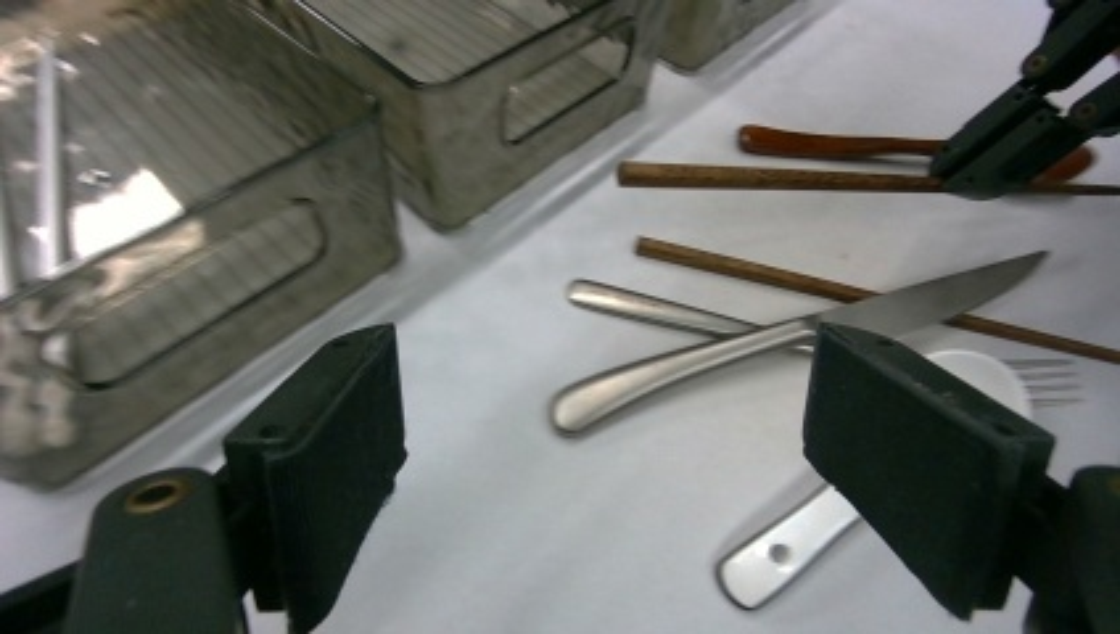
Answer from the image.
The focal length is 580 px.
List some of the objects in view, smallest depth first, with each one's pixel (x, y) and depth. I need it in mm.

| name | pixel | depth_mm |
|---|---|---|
| clear gray plastic bin | [479, 96] | 210 |
| silver table knife | [585, 402] | 216 |
| clear gray plastic bin | [186, 186] | 258 |
| brown wooden chopstick | [630, 173] | 283 |
| brown wooden spoon | [754, 138] | 299 |

